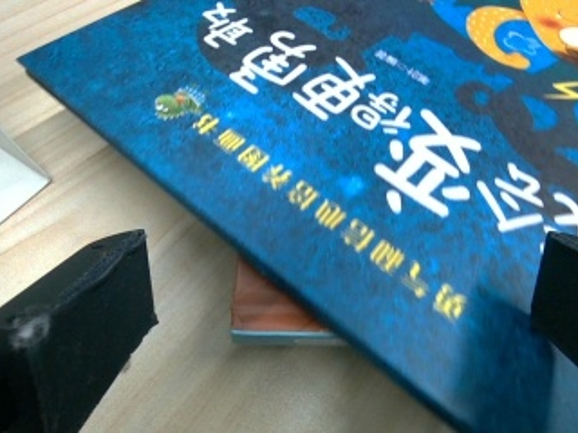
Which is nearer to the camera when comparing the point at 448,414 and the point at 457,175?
the point at 448,414

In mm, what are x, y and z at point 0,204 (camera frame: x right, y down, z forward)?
(-103, -4, 144)

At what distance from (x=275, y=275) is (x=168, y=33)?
0.337 ft

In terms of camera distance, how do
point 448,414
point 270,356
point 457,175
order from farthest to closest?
point 270,356 → point 457,175 → point 448,414

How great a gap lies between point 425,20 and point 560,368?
13.8 centimetres

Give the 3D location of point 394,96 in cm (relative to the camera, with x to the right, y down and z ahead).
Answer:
(3.4, -3.8, 12.3)

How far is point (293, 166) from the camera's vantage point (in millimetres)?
103

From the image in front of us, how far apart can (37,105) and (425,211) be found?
6.50 inches

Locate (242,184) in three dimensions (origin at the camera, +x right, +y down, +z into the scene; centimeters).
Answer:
(-1.2, -0.8, 10.0)

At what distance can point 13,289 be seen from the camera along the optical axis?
13.0 centimetres

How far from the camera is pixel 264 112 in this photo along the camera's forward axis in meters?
0.115

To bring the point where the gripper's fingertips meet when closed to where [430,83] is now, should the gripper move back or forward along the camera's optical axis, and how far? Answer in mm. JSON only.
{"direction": "forward", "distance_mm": 18}

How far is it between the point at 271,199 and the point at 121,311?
43mm

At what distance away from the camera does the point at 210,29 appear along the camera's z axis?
0.473 ft

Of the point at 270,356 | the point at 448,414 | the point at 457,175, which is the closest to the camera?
the point at 448,414

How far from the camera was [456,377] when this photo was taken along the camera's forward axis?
7.8 centimetres

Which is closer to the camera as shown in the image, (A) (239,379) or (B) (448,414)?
(B) (448,414)

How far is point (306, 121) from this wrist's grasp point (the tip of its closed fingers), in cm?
3.6

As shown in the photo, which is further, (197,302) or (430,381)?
(197,302)

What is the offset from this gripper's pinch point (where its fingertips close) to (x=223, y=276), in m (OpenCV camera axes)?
(-0.038, 0.015, 0.026)

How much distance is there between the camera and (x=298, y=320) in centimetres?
9.7

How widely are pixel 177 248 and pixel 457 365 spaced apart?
9.9 centimetres

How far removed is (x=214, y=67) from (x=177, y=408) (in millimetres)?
107

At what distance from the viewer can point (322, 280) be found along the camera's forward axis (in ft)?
0.286

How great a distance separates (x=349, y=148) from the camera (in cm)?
10.7

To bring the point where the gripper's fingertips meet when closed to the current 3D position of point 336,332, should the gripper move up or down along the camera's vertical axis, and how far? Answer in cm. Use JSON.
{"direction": "down", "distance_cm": 1.9}

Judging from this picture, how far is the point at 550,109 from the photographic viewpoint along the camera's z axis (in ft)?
0.416
